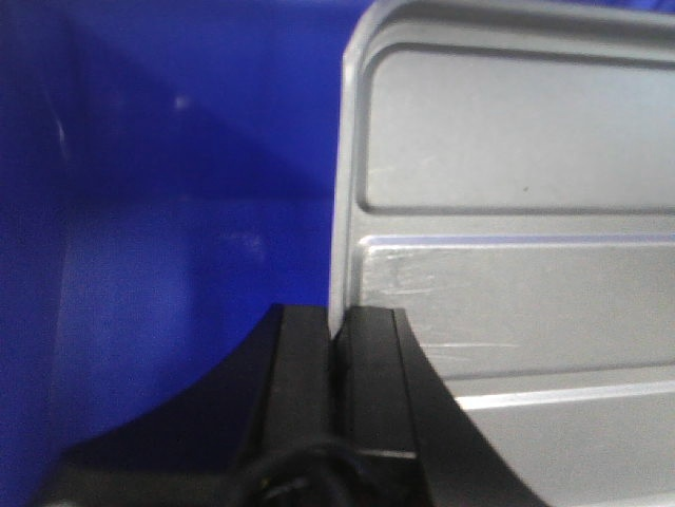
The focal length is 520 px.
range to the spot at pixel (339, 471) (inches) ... 2.8
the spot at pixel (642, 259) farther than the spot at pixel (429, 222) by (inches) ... 1.1
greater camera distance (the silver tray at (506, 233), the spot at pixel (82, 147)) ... spot at pixel (82, 147)
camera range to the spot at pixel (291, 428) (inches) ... 3.2
